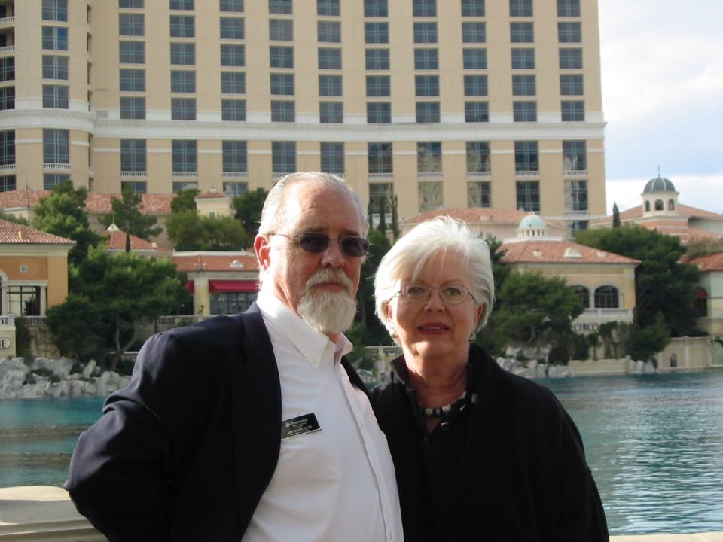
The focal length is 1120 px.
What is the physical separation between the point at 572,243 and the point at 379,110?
59.3ft

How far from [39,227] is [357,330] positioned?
43.6ft

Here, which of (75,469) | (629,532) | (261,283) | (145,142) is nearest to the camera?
(75,469)

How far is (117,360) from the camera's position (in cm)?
4003

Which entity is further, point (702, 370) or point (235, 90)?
point (235, 90)

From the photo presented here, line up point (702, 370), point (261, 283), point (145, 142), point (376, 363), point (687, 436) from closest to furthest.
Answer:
point (261, 283) < point (687, 436) < point (376, 363) < point (702, 370) < point (145, 142)

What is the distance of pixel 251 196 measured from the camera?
54250 millimetres

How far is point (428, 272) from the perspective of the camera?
3.30m

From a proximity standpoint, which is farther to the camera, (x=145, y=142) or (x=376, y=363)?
(x=145, y=142)

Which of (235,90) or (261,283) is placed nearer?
(261,283)

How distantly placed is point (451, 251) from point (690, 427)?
24.3 metres

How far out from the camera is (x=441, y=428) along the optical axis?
3.23 m

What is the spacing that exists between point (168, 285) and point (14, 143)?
83.5 feet

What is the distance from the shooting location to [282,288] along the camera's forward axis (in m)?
3.19

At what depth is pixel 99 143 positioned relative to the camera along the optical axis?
63625 millimetres

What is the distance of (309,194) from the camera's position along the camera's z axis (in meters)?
3.20

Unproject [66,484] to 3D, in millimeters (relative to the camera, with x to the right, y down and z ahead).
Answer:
(-710, 514, 2695)

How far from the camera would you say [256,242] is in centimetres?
332

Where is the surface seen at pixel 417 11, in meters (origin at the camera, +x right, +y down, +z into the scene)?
(3.40, -15.71, 67.75)

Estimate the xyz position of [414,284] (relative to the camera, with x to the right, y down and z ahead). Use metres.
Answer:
(0.16, 0.04, 3.31)

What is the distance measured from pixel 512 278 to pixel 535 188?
21.6 meters

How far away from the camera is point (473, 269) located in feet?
11.0

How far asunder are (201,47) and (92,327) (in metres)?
30.7
